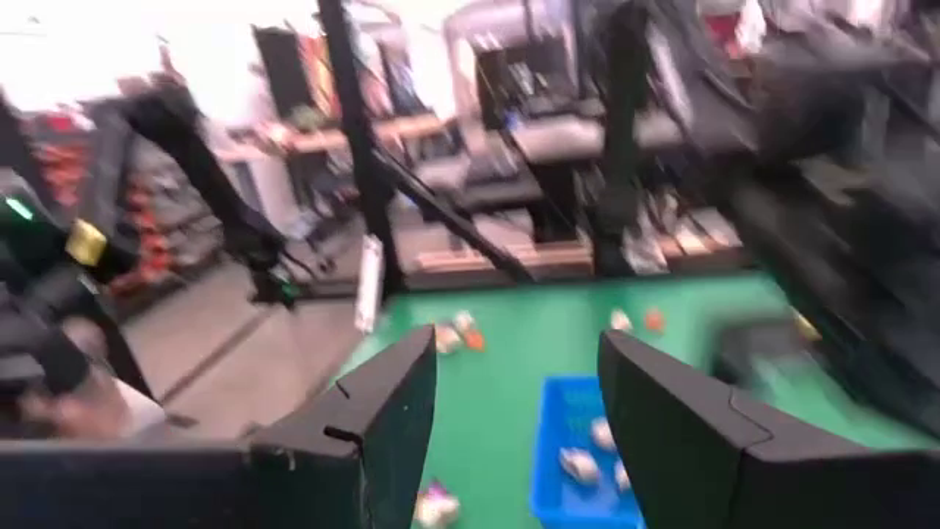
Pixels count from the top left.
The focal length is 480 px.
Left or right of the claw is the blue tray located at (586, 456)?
Compared with the jaws, the blue tray located at (586, 456) is off to the right.

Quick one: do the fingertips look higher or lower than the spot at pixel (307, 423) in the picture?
In the picture, the fingertips appear higher than the spot at pixel (307, 423).

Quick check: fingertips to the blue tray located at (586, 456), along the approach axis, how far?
The axial distance from the jaws to the blue tray located at (586, 456) is 216 mm.

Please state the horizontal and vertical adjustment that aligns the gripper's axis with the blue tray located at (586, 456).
The in-plane displacement from the gripper axis to the blue tray located at (586, 456) amounts to 84 mm to the right and 229 mm down.

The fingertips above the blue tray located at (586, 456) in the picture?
Yes.

